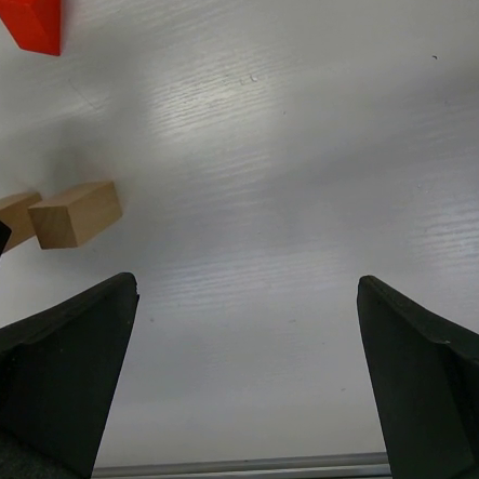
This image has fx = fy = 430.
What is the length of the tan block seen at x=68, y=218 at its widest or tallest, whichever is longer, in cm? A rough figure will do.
Approximately 5 cm
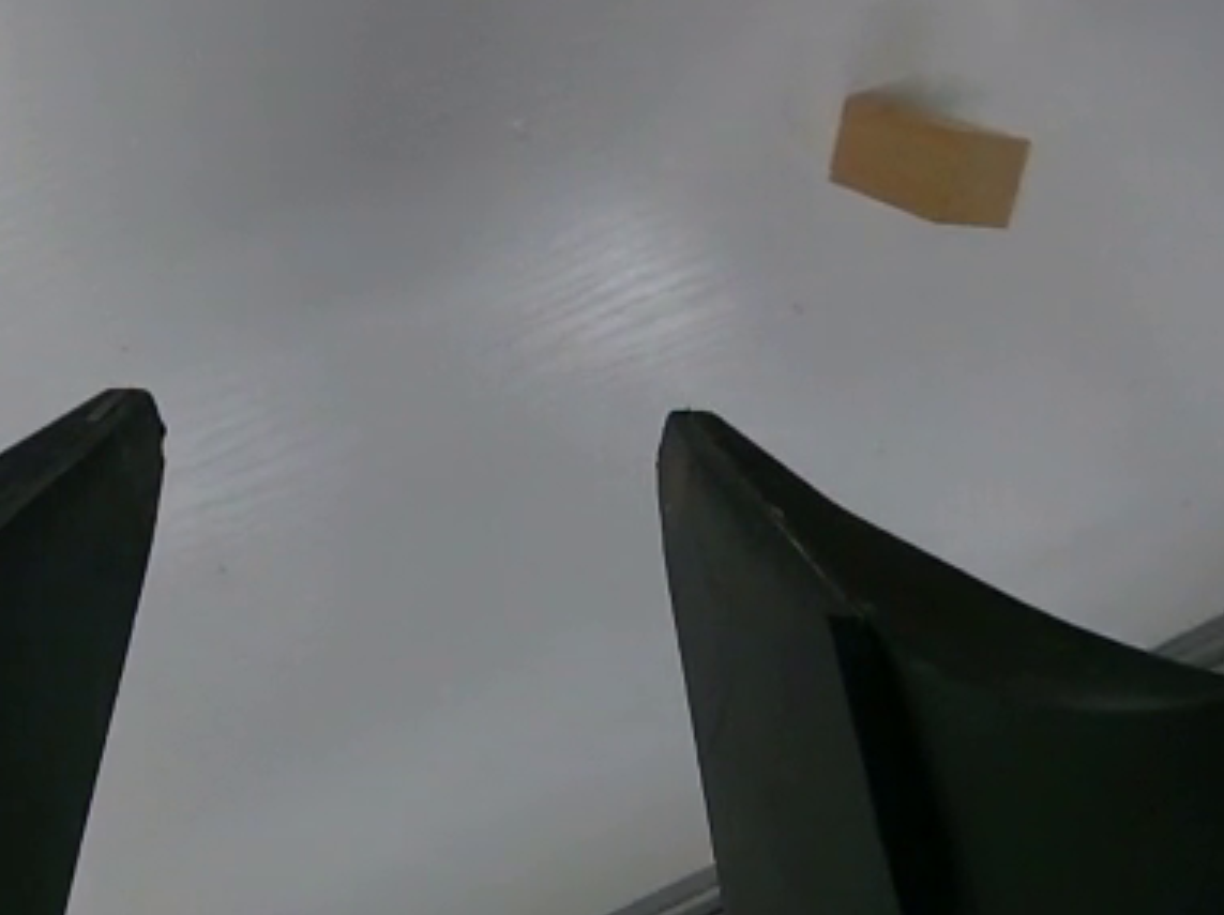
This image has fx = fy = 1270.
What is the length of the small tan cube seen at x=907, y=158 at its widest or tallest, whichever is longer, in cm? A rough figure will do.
Approximately 5 cm
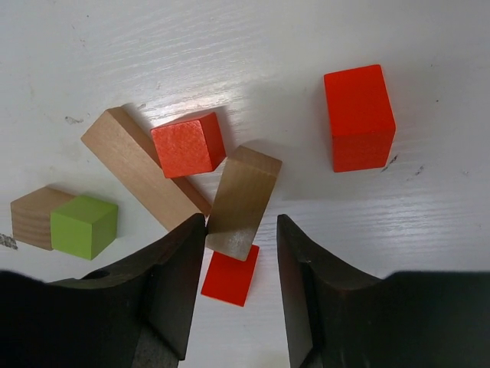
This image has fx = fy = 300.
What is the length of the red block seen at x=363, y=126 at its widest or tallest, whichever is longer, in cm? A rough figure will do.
Approximately 5 cm
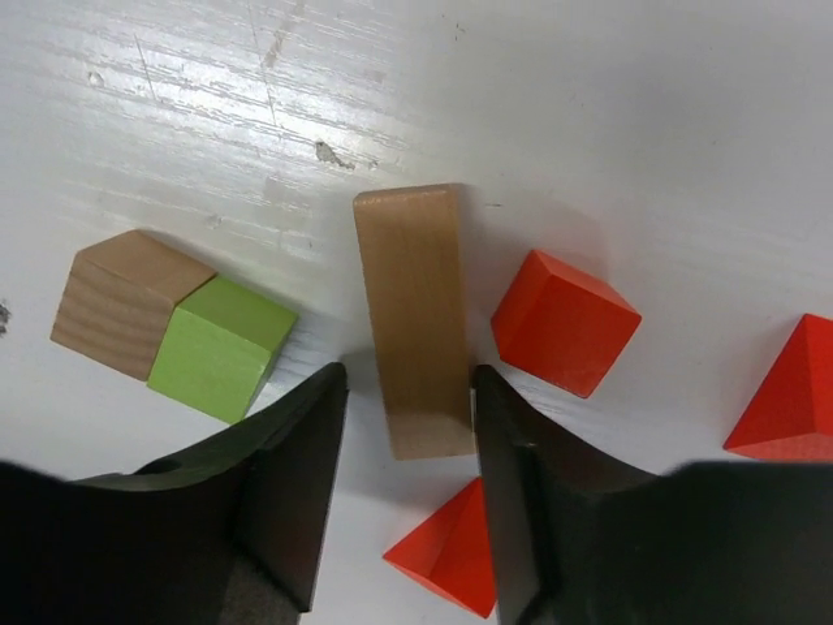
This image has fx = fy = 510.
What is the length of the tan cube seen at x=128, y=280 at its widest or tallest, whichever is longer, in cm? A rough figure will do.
Approximately 3 cm
